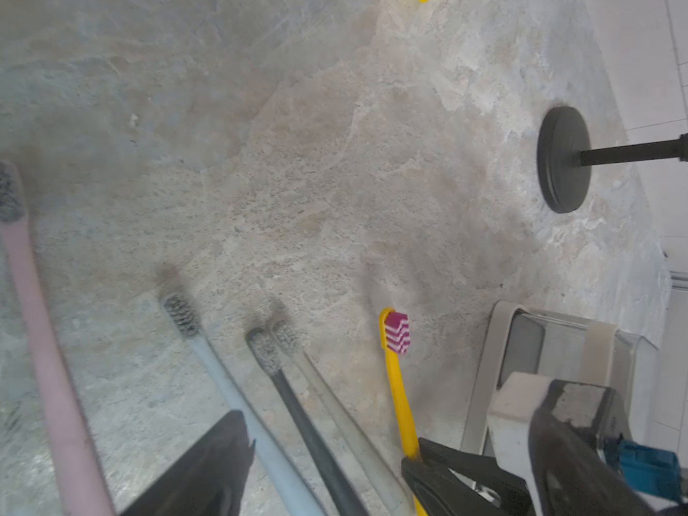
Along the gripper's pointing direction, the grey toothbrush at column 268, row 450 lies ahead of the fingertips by 5.0 cm.
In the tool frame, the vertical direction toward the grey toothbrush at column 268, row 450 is down.
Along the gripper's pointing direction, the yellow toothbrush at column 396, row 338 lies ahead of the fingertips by 10.5 cm.
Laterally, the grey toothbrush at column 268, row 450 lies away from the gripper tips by 6.4 cm left.
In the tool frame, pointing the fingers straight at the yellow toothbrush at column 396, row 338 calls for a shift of 0.3 cm right and 7.4 cm down.
